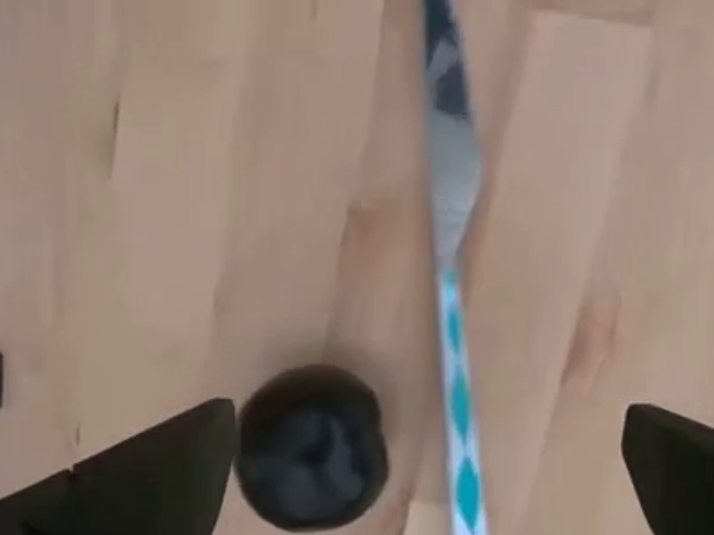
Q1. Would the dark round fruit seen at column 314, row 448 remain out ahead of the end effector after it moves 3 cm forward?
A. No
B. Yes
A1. B

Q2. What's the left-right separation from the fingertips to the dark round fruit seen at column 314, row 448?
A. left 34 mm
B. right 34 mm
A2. A

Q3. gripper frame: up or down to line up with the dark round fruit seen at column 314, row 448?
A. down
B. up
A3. A

